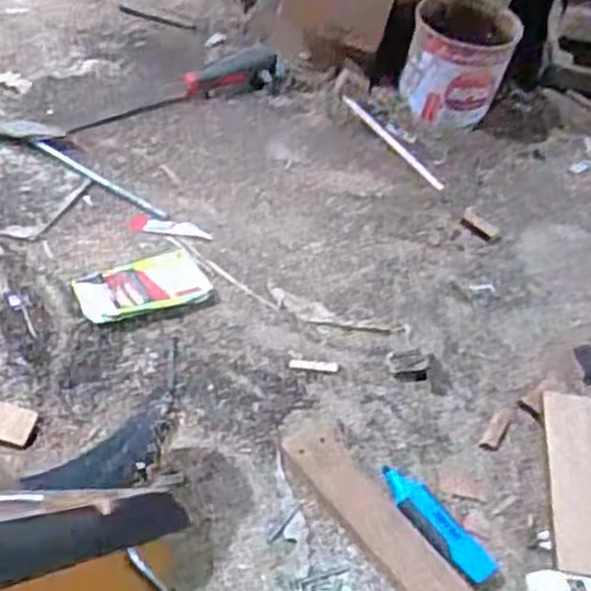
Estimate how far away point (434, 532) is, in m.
0.527
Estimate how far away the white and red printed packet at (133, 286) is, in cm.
65.7
